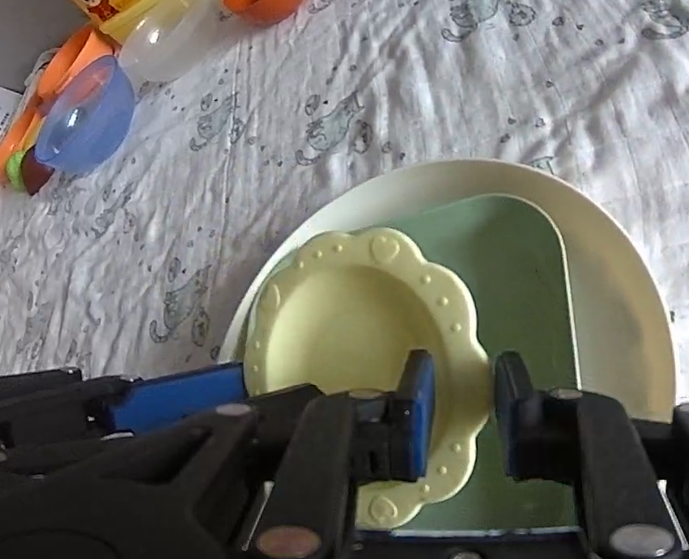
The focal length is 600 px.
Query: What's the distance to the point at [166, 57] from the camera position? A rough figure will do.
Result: 0.41 meters
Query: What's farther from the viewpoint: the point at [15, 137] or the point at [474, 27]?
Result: the point at [15, 137]
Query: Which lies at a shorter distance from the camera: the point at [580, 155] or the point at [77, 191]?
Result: the point at [580, 155]
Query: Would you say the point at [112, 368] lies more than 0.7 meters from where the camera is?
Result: no
